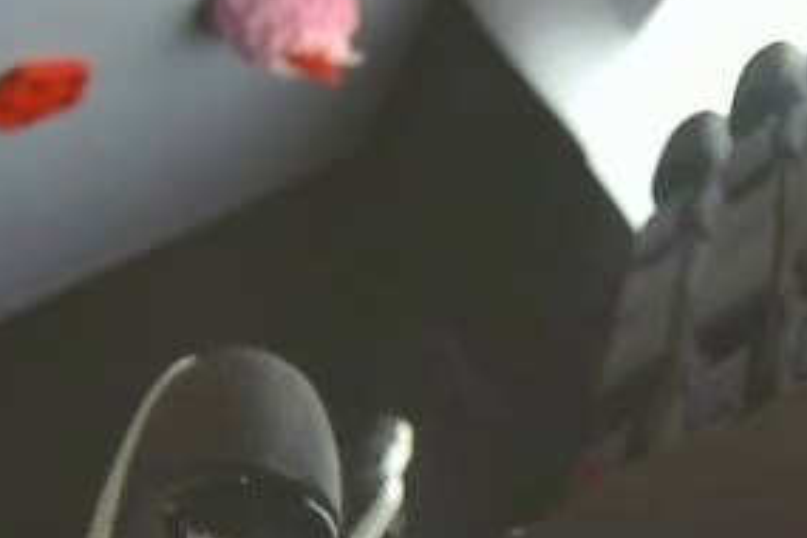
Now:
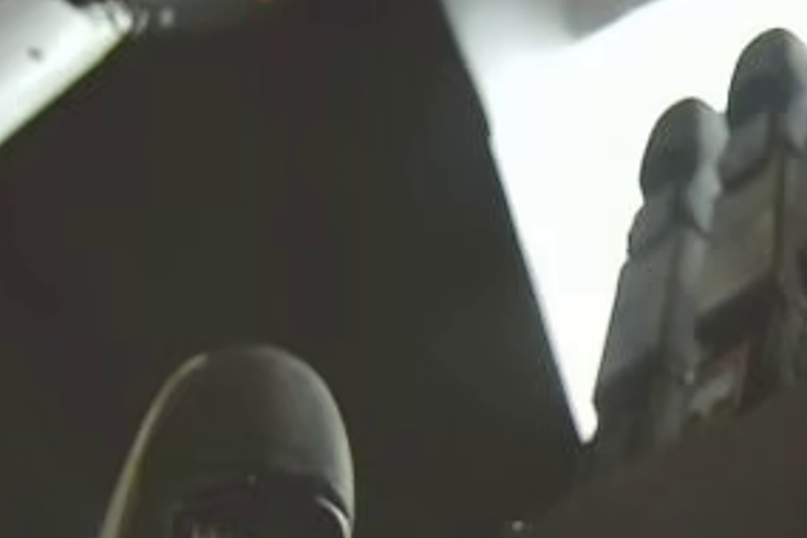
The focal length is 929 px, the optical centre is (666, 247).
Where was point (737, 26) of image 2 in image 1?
out of view
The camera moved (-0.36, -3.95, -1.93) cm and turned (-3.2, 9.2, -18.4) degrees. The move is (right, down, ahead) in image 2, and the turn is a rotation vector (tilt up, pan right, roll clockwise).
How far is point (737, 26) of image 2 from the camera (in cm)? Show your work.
In image 1: out of view, so can't triangulate
Estimated depth ≈ 41.4 cm
